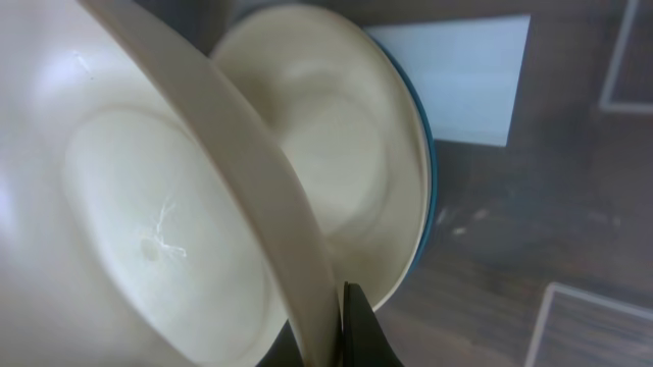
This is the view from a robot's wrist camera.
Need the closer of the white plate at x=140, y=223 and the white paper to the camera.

The white plate

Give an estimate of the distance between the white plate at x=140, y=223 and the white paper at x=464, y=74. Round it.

Around 20 centimeters

